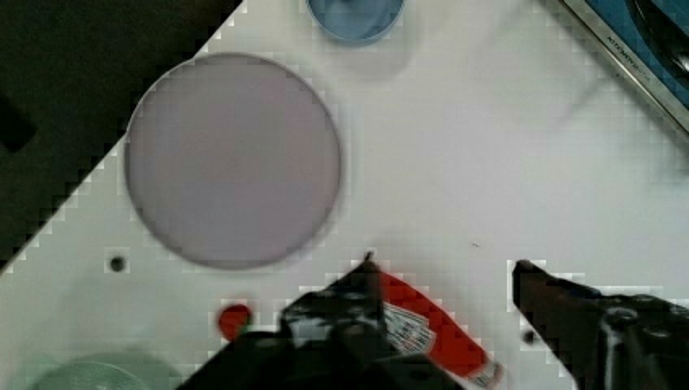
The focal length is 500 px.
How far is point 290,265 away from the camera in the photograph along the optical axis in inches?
20.70

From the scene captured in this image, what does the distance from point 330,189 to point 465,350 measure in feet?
0.706

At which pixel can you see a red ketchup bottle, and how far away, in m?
(431, 333), 0.513 m

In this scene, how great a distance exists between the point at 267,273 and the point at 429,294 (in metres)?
0.173

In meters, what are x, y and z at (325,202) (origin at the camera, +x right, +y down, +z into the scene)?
(-0.027, 0.013, 0.520)

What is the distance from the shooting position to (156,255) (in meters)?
0.540

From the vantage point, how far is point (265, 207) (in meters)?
0.522

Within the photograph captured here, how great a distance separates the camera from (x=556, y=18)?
516 millimetres

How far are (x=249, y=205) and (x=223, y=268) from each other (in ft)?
0.239

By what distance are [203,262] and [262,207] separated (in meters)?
0.085

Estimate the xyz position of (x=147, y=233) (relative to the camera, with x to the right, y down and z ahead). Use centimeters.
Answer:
(-22.0, 4.7, 53.8)

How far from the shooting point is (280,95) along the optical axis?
51.8 centimetres

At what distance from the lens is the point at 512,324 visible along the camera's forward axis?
51.6cm

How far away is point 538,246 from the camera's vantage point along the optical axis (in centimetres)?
51.5

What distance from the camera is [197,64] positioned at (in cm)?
51.8
